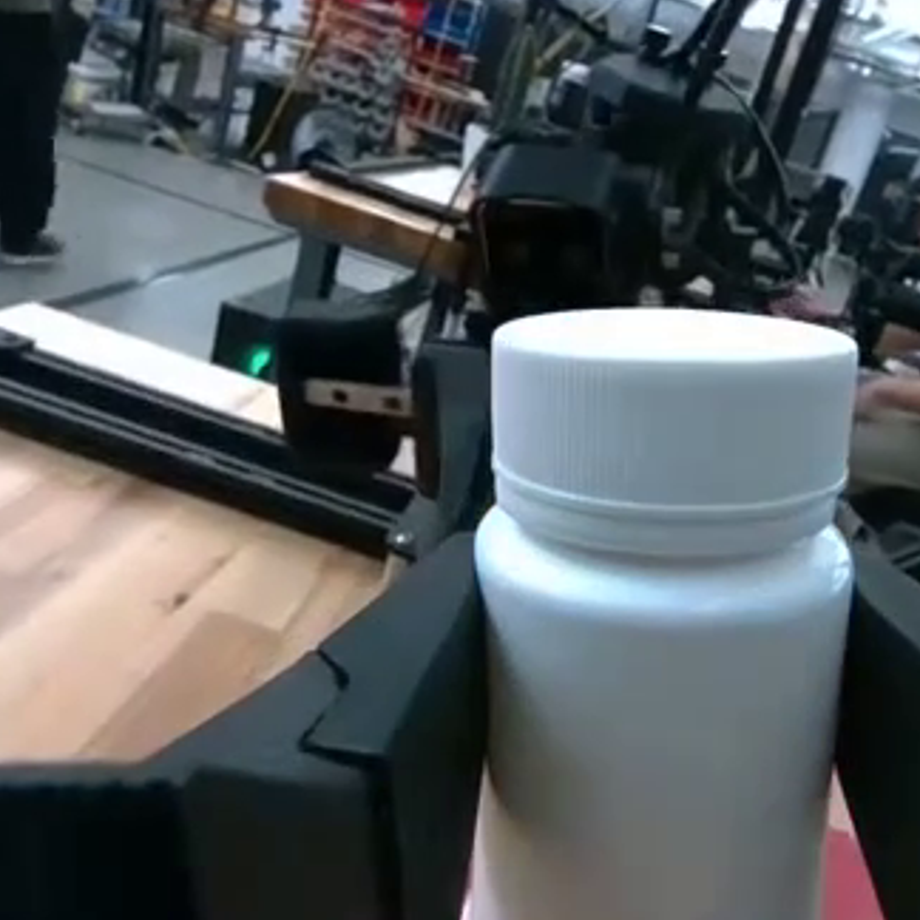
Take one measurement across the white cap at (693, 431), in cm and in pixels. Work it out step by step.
True size ≈ 3.4 cm
Edge pixels: (495, 431), (850, 431)
Apparent size = 850 − 495 = 355 px
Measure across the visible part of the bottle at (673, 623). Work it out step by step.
True size ≈ 3.4 cm
Edge pixels: (490, 619), (845, 628)
Apparent size = √((845 − 490)² + (628 − 619)²) = 355 px
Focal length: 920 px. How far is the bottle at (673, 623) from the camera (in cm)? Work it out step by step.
Depth = focal length × true size ÷ apparent size = 920 × 3.4 ÷ 355 = 8.8 cm
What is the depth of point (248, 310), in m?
1.83
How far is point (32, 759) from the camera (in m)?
0.32
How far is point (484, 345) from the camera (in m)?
0.30
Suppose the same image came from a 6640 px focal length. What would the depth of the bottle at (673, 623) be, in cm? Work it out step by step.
Depth = focal length × true size ÷ apparent size = 6640 × 3.4 ÷ 355 = 63.6 cm
